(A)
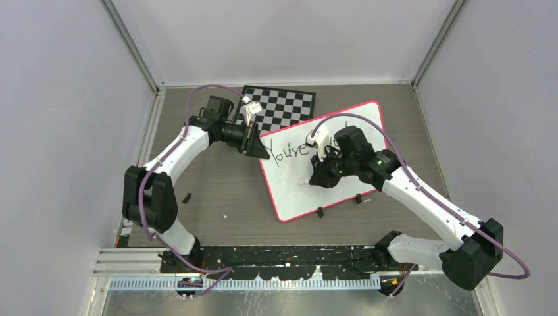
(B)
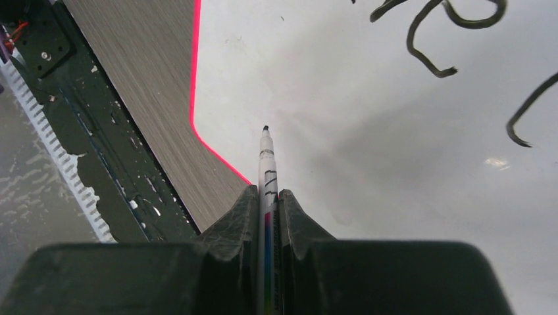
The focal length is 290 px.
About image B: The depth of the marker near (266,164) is 15.4cm.
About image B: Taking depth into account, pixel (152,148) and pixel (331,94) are 26.0cm apart.
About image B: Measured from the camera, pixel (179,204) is 34.7cm away.
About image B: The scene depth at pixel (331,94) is 17.0cm.
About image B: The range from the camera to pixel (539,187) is 13.1cm.
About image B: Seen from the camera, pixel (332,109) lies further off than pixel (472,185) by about 2.7cm.
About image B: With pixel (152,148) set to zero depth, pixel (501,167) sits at -21.4cm.
